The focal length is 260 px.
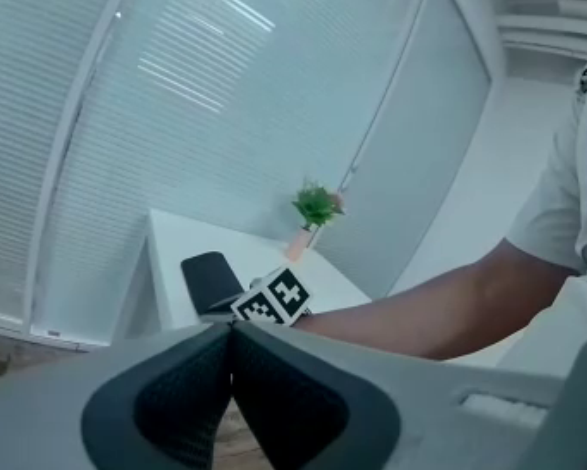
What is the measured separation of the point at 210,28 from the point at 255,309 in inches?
32.50

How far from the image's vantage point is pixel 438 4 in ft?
3.593

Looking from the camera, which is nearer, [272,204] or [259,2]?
[259,2]

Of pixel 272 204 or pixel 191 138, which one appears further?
pixel 272 204

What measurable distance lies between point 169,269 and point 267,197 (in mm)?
578

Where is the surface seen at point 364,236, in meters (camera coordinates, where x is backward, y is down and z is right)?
(-1.556, 0.015, 0.413)

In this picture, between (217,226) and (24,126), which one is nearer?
(24,126)

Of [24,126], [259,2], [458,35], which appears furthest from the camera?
[458,35]

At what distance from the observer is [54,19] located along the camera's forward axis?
360mm

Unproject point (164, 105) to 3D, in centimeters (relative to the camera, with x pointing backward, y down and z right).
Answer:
(-67.6, -40.2, -39.6)

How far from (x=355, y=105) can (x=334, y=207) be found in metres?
0.496

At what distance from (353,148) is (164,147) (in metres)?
0.850

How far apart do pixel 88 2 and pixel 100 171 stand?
0.526 meters

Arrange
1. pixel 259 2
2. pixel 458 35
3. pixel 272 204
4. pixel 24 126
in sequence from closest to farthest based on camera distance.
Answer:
1. pixel 24 126
2. pixel 259 2
3. pixel 272 204
4. pixel 458 35

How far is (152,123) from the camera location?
0.682m

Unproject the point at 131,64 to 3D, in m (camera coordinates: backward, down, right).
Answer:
(-0.559, -0.498, -0.463)

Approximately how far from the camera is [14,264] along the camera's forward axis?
60.9cm

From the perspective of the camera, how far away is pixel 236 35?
684 mm

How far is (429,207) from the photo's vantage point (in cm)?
185.9

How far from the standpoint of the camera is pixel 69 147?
57.1 cm

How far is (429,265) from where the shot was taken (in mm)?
1998

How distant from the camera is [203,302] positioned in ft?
1.726

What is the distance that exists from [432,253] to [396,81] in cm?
133.8
